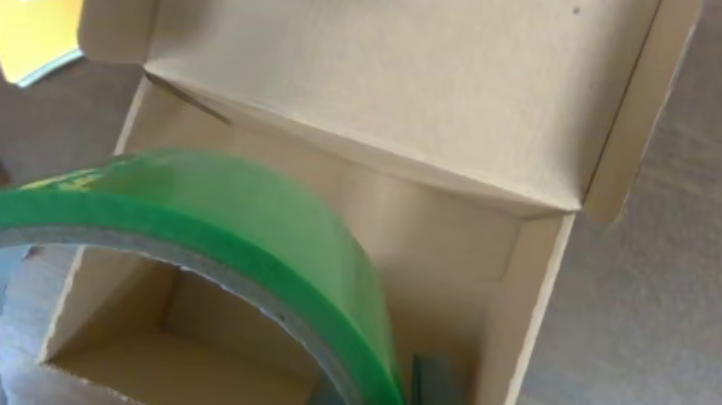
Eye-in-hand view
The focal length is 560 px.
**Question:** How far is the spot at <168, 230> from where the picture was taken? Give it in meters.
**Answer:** The spot at <168, 230> sits about 0.069 meters away.

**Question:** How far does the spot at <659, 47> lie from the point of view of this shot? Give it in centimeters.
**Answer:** Somewhere near 18.2 centimeters.

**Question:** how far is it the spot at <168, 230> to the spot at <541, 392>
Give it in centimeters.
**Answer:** Looks like 29.3 centimeters.

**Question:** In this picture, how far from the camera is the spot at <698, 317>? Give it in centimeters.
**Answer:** Approximately 30.3 centimeters.

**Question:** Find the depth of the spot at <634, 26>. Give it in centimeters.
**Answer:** 19.7 centimeters.

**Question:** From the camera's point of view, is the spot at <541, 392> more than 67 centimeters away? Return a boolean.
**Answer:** False

